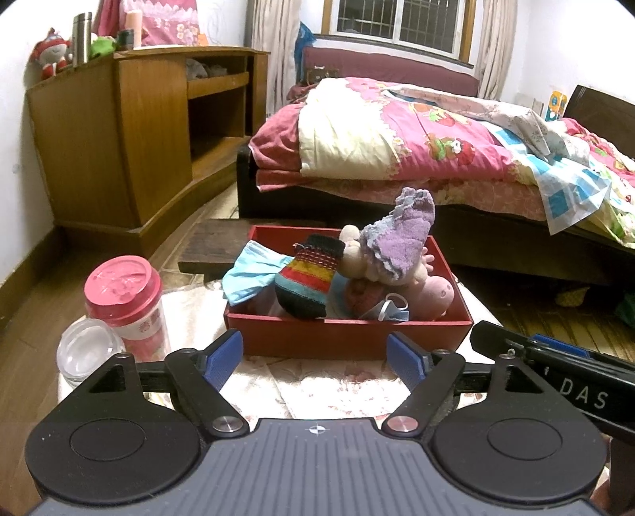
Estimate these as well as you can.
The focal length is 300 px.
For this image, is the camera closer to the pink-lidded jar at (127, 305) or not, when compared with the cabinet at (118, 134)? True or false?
true

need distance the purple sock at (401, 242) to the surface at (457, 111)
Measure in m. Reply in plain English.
The estimated distance from the surface at (457, 111) to the purple sock at (401, 242) is 0.659 meters.

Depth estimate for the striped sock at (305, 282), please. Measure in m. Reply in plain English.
The camera is separated from the striped sock at (305, 282) by 0.295 meters.

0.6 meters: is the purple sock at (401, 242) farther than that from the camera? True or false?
false

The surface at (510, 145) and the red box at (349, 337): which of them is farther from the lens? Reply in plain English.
Between the surface at (510, 145) and the red box at (349, 337), the more distant from the lens is the surface at (510, 145).

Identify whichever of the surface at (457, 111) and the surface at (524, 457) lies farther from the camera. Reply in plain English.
Of the surface at (457, 111) and the surface at (524, 457), the one with the larger depth is the surface at (457, 111).

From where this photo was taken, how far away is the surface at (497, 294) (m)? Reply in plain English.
The camera depth at the surface at (497, 294) is 0.857 meters.

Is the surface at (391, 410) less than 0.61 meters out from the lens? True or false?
true

